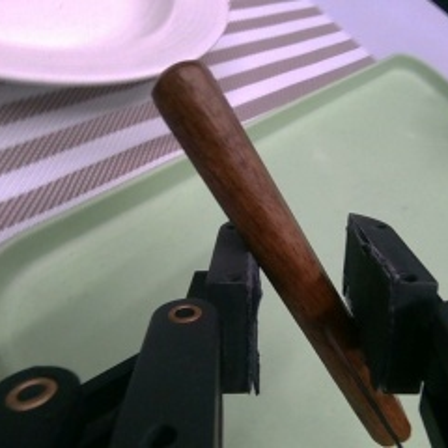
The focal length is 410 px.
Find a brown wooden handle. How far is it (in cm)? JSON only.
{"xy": [189, 98], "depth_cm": 7.5}
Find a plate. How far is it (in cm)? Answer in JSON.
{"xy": [111, 56], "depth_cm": 18.0}
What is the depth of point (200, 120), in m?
0.076
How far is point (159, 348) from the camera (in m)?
0.060
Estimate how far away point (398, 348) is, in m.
0.076
